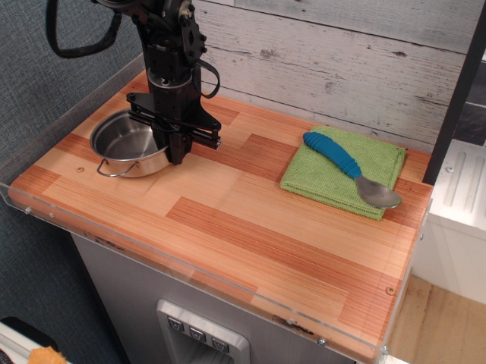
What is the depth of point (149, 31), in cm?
39.8
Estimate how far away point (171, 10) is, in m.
0.33
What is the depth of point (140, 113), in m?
0.47
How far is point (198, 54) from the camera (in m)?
0.41
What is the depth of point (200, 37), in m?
0.40
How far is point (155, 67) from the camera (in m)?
0.40
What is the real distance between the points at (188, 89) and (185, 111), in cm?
2.2
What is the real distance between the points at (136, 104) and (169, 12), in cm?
15.4
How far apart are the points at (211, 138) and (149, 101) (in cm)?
7.1
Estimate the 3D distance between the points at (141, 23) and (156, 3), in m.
0.06
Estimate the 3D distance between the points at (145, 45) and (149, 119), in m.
0.09
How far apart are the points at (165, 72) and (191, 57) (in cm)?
2.8
